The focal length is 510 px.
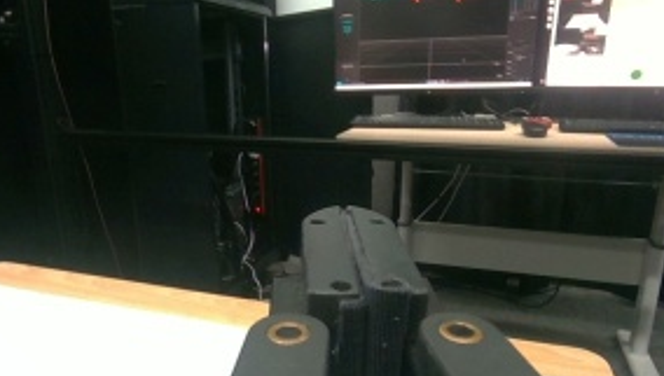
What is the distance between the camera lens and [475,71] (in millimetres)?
1666

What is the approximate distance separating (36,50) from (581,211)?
1.962 metres

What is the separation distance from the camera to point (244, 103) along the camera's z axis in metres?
2.271

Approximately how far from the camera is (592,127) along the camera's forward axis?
4.677ft

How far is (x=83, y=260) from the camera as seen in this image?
159.0 centimetres

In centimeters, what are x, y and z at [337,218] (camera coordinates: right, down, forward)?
(0.1, 0.7, 11.9)

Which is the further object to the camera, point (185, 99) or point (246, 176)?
point (246, 176)

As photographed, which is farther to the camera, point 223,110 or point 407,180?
point 223,110

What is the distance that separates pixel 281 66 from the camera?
2.238 meters

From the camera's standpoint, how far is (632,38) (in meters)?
1.511

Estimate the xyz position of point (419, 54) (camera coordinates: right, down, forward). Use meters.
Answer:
(0.277, -0.427, 1.693)

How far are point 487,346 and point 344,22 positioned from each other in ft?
5.745

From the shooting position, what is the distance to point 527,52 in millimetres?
1622

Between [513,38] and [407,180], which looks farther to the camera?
[407,180]

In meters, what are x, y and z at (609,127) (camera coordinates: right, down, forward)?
(0.727, -0.158, 1.419)

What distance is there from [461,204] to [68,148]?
152.1cm

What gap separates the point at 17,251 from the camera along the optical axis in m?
1.441

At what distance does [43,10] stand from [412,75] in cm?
113.2

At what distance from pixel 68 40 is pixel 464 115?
127.5 cm

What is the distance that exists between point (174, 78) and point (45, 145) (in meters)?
0.464

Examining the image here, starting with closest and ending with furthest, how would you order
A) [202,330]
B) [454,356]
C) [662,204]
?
[454,356] → [202,330] → [662,204]

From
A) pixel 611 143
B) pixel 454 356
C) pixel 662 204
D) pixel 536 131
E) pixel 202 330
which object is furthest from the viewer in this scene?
pixel 662 204

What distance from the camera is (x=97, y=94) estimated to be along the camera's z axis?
1512 millimetres
